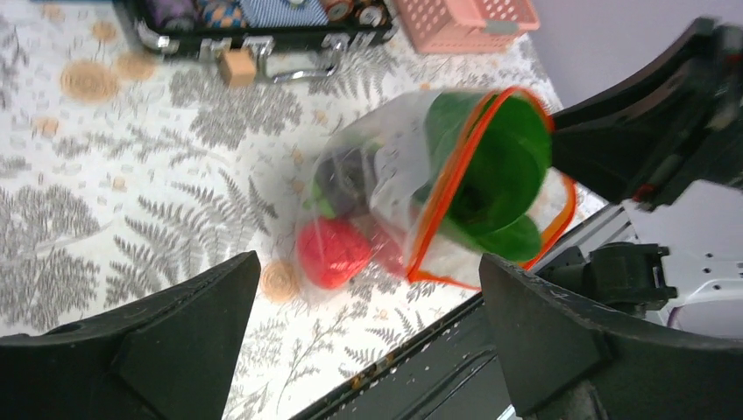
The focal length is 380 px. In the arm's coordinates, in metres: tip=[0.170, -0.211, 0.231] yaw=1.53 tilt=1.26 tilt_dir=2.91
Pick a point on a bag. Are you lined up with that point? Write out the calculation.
Bag: at (412, 202)
Spot straight below the gripper: (243, 306)
Error right in the picture: about 0.053 m
Error up in the picture: about 0.048 m
Picture right, in the arm's axes = (cos(yaw), sin(yaw)) = (cos(1.53), sin(1.53)) = (0.041, 0.999)
Picture up, in the arm's axes = (-sin(yaw), cos(yaw)) = (-0.999, 0.041)
Move = error right * picture right + error up * picture up = 0.053 * (0.041, 0.999) + 0.048 * (-0.999, 0.041) = (-0.046, 0.055) m
Goal = tip + move = (0.170, -0.211) + (-0.046, 0.055) = (0.124, -0.156) m
Distance to move = sqrt((-0.046)^2 + 0.055^2) = 0.072 m
Lined up (within 0.02 m)? 0.072 >= 0.02, so no
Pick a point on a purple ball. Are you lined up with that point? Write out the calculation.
Purple ball: at (347, 178)
Spot straight below the gripper: (243, 306)
Error right in the picture: about 0.047 m
Error up in the picture: about 0.092 m
Picture right, in the arm's axes = (cos(yaw), sin(yaw)) = (cos(1.53), sin(1.53)) = (0.041, 0.999)
Picture up, in the arm's axes = (-sin(yaw), cos(yaw)) = (-0.999, 0.041)
Move = error right * picture right + error up * picture up = 0.047 * (0.041, 0.999) + 0.092 * (-0.999, 0.041) = (-0.090, 0.051) m
Goal = tip + move = (0.170, -0.211) + (-0.090, 0.051) = (0.080, -0.160) m
Distance to move = sqrt((-0.090)^2 + 0.051^2) = 0.103 m
Lined up (within 0.02 m)? 0.103 >= 0.02, so no
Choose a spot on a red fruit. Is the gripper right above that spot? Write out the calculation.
Red fruit: at (333, 252)
Spot straight below the gripper: (243, 306)
Error right in the picture: about 0.060 m
Error up in the picture: about 0.044 m
Picture right, in the arm's axes = (cos(yaw), sin(yaw)) = (cos(1.53), sin(1.53)) = (0.041, 0.999)
Picture up, in the arm's axes = (-sin(yaw), cos(yaw)) = (-0.999, 0.041)
Move = error right * picture right + error up * picture up = 0.060 * (0.041, 0.999) + 0.044 * (-0.999, 0.041) = (-0.041, 0.062) m
Goal = tip + move = (0.170, -0.211) + (-0.041, 0.062) = (0.129, -0.149) m
Distance to move = sqrt((-0.041)^2 + 0.062^2) = 0.074 m
Lined up (within 0.02 m)? 0.074 >= 0.02, so no
